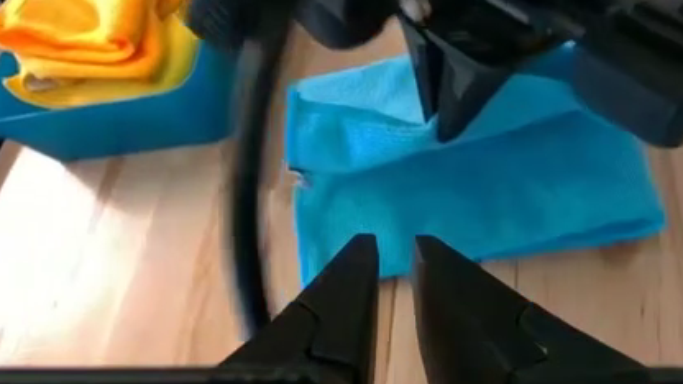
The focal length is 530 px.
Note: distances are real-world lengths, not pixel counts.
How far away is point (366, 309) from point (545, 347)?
2.3 centimetres

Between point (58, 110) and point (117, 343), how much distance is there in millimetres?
154

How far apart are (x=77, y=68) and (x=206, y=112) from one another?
0.303 ft

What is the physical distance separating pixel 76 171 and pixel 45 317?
11.3cm

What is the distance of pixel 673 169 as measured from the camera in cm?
26.3

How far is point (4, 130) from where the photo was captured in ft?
1.218

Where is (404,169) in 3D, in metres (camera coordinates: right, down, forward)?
(0.036, -0.013, 0.303)

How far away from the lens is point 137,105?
338 millimetres

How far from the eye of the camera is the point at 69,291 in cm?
35.8

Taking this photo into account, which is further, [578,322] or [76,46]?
[76,46]

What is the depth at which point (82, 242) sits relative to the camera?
14.75 inches

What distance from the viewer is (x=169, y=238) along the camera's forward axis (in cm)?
35.1

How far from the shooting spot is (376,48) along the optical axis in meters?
0.366

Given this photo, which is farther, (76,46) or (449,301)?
(76,46)

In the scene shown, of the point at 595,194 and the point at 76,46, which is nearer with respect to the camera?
the point at 595,194

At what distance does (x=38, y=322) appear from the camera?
35.5cm

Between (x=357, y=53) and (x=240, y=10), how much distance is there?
23.8 cm

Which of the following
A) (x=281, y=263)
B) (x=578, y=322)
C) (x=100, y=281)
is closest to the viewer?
(x=578, y=322)

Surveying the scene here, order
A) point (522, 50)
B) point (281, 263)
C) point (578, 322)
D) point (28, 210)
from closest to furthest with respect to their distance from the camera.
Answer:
point (522, 50) < point (578, 322) < point (281, 263) < point (28, 210)

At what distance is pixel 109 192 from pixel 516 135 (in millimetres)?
284

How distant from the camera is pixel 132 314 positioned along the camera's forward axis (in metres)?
0.333

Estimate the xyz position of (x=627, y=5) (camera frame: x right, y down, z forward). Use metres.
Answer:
(0.086, -0.056, 0.155)

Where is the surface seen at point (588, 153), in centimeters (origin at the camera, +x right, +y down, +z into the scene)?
(12.6, -2.0, 26.6)
